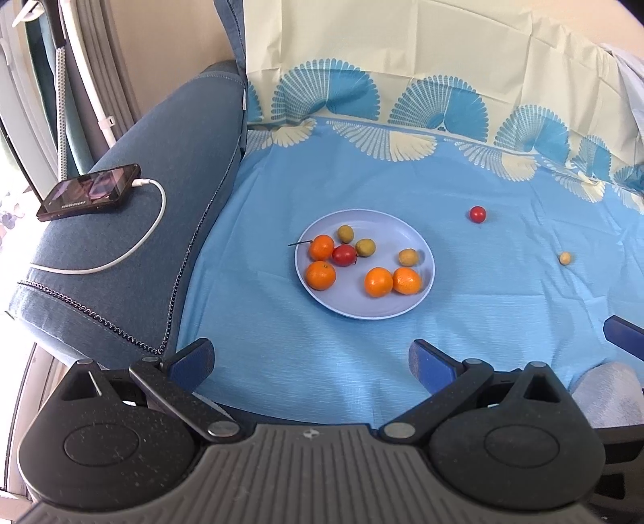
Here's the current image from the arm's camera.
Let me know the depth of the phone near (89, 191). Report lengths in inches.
11.1 in

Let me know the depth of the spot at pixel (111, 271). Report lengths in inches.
10.0 in

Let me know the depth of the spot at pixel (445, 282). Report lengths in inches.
16.1 in

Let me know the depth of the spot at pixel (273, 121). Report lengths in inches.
25.3 in

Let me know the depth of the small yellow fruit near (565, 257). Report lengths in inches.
16.2 in

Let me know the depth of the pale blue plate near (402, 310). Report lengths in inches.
14.7 in

